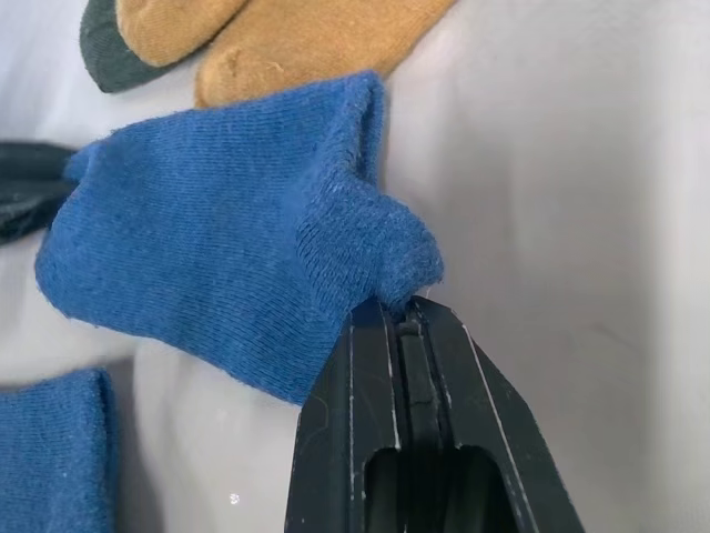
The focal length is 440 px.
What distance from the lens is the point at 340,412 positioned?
62 millimetres

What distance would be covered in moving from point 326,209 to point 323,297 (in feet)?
0.065

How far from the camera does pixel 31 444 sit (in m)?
0.152

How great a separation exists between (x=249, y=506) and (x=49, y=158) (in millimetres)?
154

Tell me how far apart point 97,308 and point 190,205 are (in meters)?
0.046

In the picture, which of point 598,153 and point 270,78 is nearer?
point 598,153

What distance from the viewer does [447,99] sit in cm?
12.8

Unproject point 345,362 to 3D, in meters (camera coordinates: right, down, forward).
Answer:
(-0.001, 0.015, 0.070)

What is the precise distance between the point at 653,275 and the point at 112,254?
154mm

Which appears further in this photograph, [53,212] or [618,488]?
[53,212]

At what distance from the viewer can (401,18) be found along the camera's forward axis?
0.435ft

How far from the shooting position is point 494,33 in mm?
127

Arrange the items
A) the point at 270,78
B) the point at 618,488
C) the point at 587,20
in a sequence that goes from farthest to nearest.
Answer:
1. the point at 270,78
2. the point at 587,20
3. the point at 618,488

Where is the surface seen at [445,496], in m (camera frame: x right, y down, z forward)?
(0.014, 0.032, 0.061)

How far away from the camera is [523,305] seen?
10.4 centimetres

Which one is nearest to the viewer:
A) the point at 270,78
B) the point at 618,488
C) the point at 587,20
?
the point at 618,488

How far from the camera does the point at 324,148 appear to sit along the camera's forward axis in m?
0.113

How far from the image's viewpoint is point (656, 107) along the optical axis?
0.344ft

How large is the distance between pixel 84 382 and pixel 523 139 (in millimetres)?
160

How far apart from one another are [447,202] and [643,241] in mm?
47

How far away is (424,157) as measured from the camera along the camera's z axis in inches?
4.97

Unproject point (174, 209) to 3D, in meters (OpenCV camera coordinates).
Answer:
(-0.056, -0.018, 0.141)
